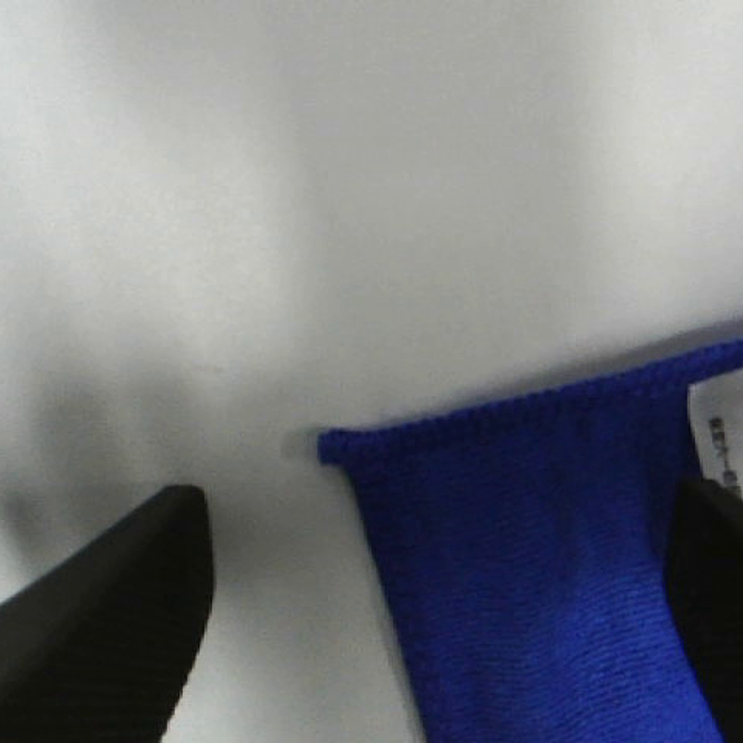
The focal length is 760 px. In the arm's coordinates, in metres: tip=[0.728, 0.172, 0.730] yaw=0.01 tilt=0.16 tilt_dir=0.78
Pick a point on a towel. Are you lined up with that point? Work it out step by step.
Towel: at (565, 559)
Spot straight below the gripper: (436, 538)
Offset right in the picture ≈ 0.021 m
Offset up in the picture ≈ -0.002 m
Picture right, in the arm's axes = (cos(yaw), sin(yaw)) = (cos(0.01), sin(0.01)) = (1.000, 0.010)
Picture up, in the arm's axes = (-sin(yaw), cos(yaw)) = (-0.010, 1.000)
Move = offset right × picture right + offset up × picture up = 0.021 × (1.000, 0.010) + (-0.002) × (-0.010, 1.000) = (0.021, -0.002) m
Target = tip + move = (0.728, 0.172) + (0.021, -0.002) = (0.749, 0.170) m
Distance to move = √(0.021² + (-0.002)²) = 0.021 m
Lined up (within 0.02 m)? 0.021 ≥ 0.02, so no
